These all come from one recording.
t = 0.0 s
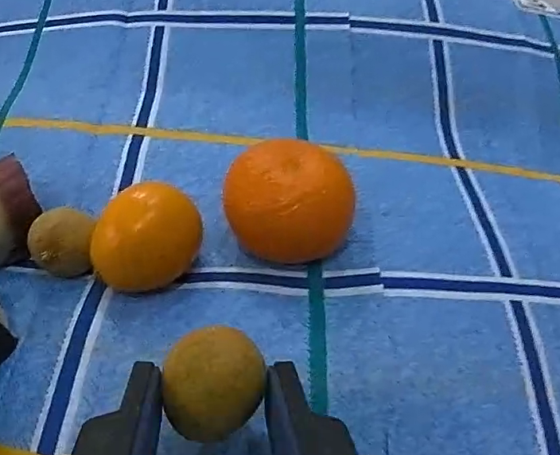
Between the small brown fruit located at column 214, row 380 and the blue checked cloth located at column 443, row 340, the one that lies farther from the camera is the blue checked cloth.
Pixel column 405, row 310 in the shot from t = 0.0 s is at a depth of 162 millimeters.
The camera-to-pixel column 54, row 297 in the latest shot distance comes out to 160 millimeters.
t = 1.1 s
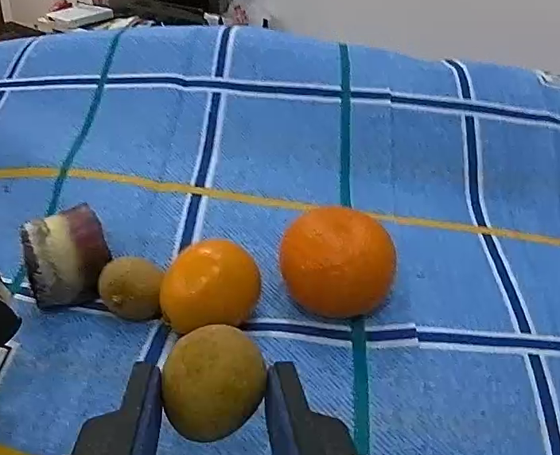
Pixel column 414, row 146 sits 269 millimeters from the camera.
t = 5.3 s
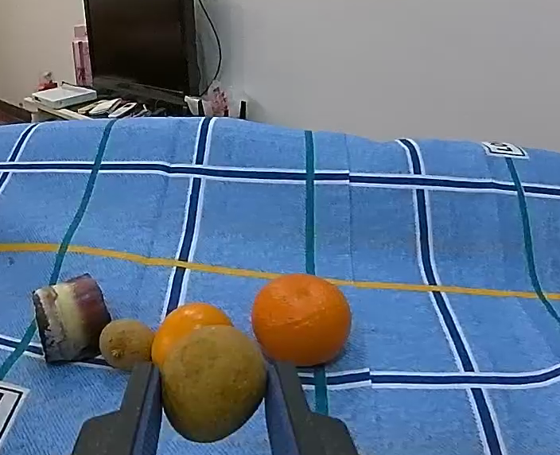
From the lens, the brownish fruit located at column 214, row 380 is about 107 millimeters away.
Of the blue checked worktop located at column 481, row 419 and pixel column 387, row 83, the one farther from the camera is pixel column 387, row 83.
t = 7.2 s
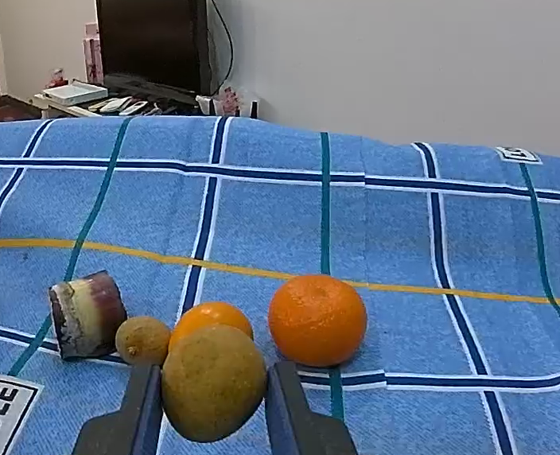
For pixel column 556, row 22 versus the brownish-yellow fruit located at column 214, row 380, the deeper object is pixel column 556, row 22.
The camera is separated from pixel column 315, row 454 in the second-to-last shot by 83 millimeters.
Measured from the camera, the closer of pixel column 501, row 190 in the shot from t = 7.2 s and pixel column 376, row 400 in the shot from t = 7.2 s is pixel column 376, row 400 in the shot from t = 7.2 s.
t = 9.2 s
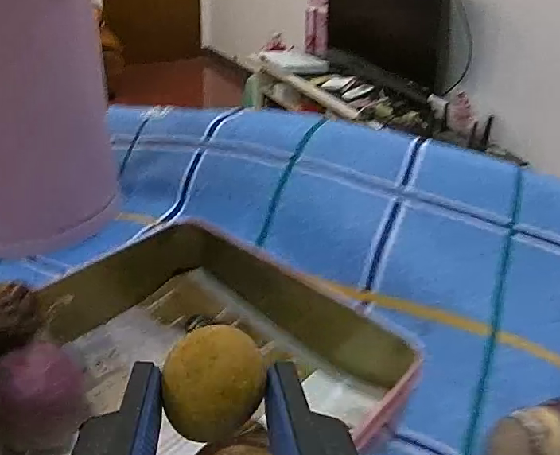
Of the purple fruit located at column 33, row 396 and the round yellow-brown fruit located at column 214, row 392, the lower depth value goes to the round yellow-brown fruit.
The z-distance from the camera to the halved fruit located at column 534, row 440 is 164 millimeters.
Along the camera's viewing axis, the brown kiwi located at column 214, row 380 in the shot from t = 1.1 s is 106 millimeters out.
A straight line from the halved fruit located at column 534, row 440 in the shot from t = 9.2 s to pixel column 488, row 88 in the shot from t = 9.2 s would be 1596 millimeters long.
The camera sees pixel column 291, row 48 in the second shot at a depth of 295 millimeters.
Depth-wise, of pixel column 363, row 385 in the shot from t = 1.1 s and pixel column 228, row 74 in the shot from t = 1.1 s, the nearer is pixel column 363, row 385 in the shot from t = 1.1 s.
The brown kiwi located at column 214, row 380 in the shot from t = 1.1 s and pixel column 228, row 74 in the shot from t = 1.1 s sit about 224 millimeters from each other.
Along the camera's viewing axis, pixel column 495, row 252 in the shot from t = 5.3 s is 303 millimeters out.
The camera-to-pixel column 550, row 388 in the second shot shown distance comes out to 163 millimeters.
